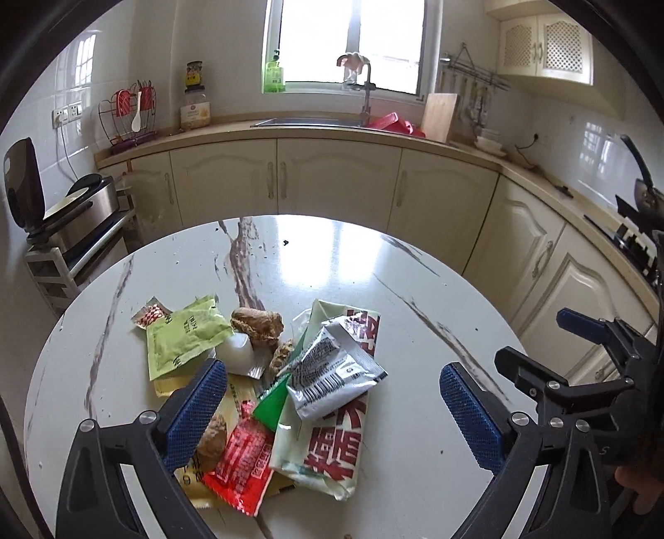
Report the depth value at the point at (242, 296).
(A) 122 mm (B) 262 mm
B
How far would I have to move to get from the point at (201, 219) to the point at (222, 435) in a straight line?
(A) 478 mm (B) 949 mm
B
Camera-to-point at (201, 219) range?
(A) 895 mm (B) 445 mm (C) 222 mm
A
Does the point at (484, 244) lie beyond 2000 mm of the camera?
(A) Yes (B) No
B
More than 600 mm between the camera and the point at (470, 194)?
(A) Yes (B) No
A
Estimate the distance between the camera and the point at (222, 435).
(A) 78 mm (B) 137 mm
B
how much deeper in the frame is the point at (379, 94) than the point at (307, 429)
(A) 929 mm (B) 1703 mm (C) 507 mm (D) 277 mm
A
